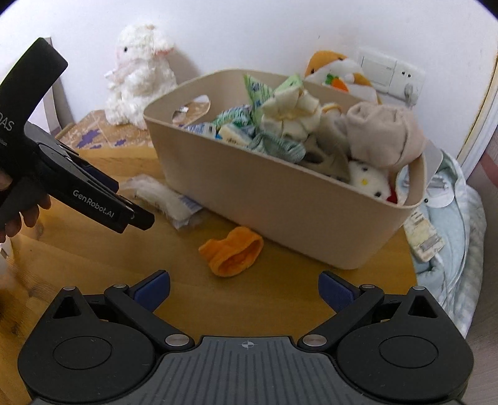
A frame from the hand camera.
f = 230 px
The distance of the orange sock at <229, 256> from the beige basket at <317, 215> is about 9cm.
The object referred to as the orange sock is roughly 6cm long.
Between the orange sock and the beige basket, the more distant from the lens is the orange sock.
